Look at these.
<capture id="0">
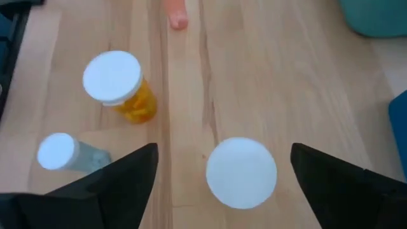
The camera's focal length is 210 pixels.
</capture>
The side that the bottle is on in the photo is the left.
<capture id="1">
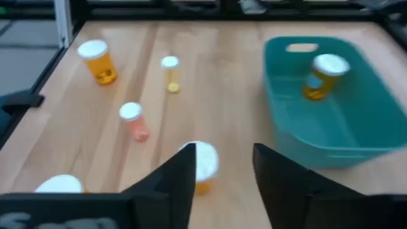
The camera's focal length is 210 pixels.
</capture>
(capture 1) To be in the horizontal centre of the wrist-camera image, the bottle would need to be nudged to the left.
